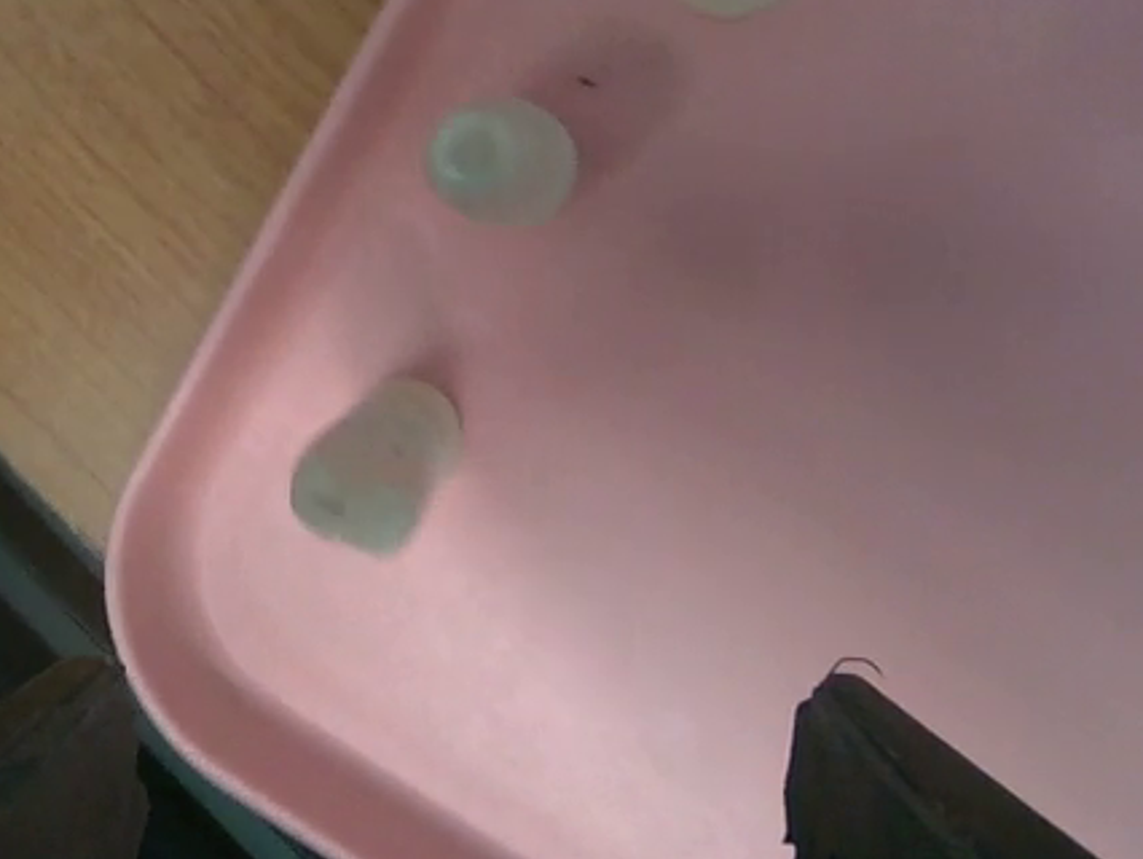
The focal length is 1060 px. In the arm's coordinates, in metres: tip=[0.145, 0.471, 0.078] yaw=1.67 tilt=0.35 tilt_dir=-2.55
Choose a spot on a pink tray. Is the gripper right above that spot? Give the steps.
Pink tray: at (902, 352)
Where the gripper would land: (545, 531)
Error right in the image ~ 0.047 m
Error up in the image ~ 0.026 m
Image right, in the arm's axes = (cos(yaw), sin(yaw)) = (cos(1.67), sin(1.67)) = (-0.099, 0.995)
Image up, in the arm's axes = (-sin(yaw), cos(yaw)) = (-0.995, -0.099)
Move = error right * image right + error up * image up = 0.047 * (-0.099, 0.995) + 0.026 * (-0.995, -0.099) = (-0.031, 0.044) m
Goal = tip + move = (0.145, 0.471) + (-0.031, 0.044) = (0.114, 0.515) m
Length of the move = sqrt((-0.031)**2 + 0.044**2) = 0.054 m
Lined up (within 0.02 m)? 0.054 >= 0.02, so no
